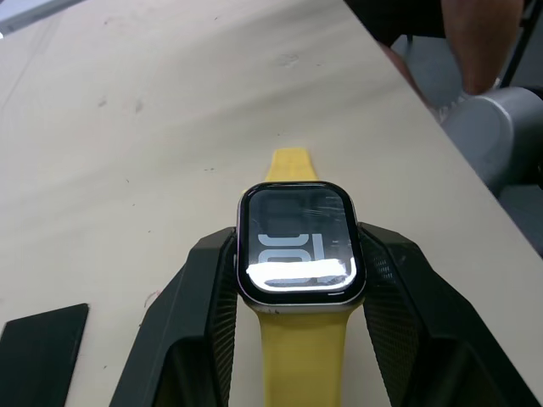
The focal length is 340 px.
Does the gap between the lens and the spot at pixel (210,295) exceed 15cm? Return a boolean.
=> False
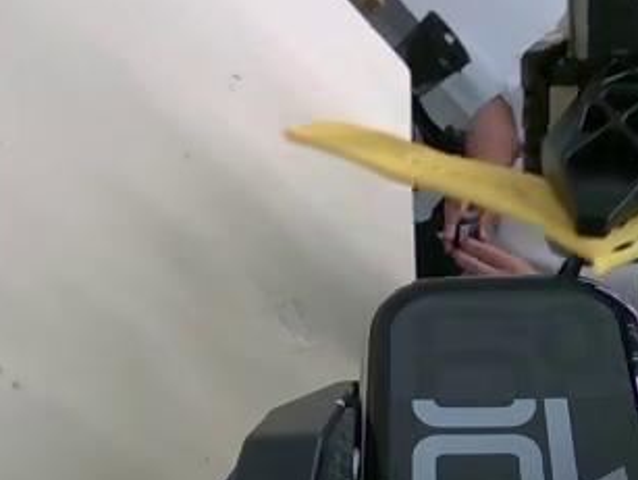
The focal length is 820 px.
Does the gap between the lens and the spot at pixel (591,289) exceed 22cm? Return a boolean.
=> False
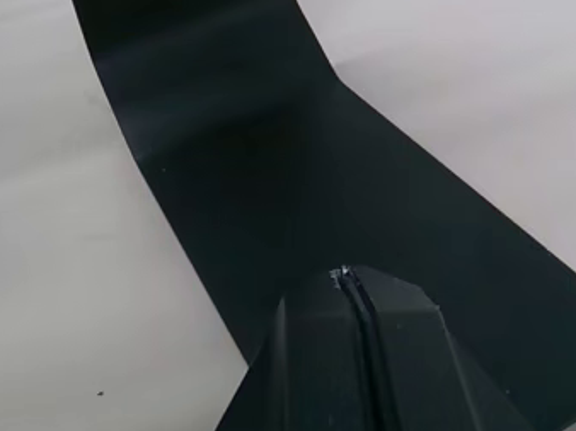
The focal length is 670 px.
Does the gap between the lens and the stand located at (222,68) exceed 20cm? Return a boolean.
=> False
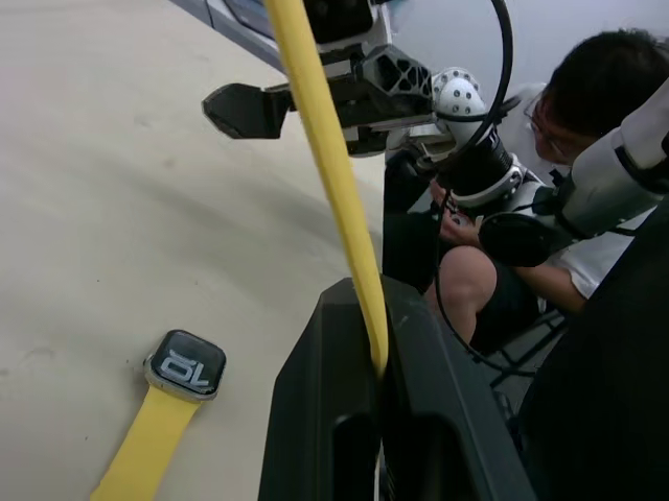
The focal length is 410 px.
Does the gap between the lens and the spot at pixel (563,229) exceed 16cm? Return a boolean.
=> True
